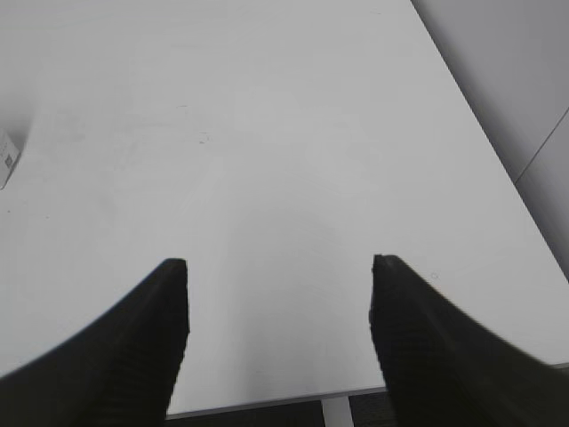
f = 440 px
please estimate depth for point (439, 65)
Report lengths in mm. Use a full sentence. The distance between the lens and point (439, 65) is 567 mm.
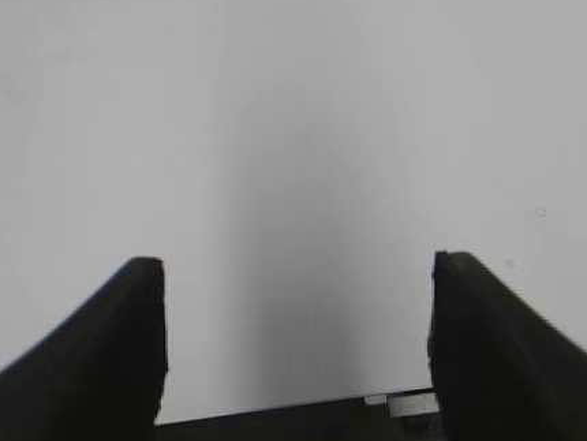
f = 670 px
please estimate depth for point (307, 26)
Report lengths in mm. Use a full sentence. The distance between the lens and point (307, 26) is 409 mm.
